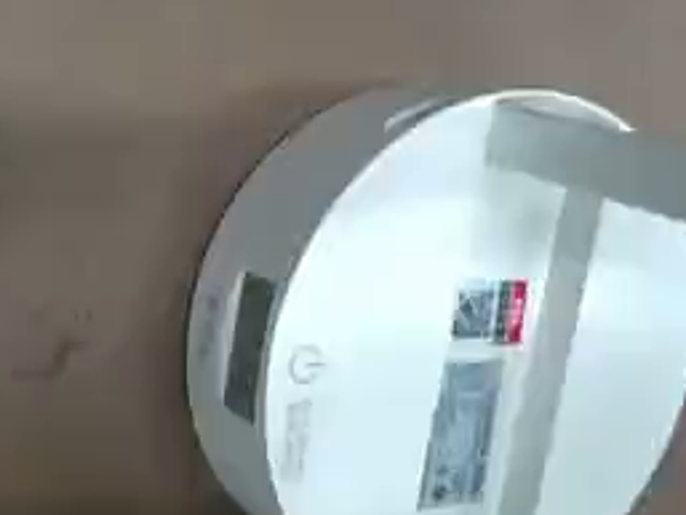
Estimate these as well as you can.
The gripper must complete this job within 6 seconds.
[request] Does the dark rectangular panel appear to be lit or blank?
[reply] Blank
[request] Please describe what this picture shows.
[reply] The picture shows a slightly blurred close view of a round device, resembling a scale, with a glossy white top, a grey rim and a power symbol, against a plain brownish background.
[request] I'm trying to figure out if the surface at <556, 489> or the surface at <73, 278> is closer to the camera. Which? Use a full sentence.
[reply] Looking at the surface at <556, 489> and the surface at <73, 278>, the camera sits closer to the surface at <73, 278>.
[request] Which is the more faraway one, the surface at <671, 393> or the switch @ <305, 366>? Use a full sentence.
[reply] Comparing the switch @ <305, 366> and the surface at <671, 393>, the more distant object is the surface at <671, 393>.
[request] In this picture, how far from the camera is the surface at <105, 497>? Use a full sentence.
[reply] The range from the camera to the surface at <105, 497> is 8.5 inches.
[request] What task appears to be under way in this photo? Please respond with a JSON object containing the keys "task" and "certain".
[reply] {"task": "approaching or handling a round white and grey device", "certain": false}
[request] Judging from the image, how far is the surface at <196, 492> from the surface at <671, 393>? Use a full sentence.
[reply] As the crow flies, the surface at <196, 492> to the surface at <671, 393> is 4.5 inches.
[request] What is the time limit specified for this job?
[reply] 6 seconds
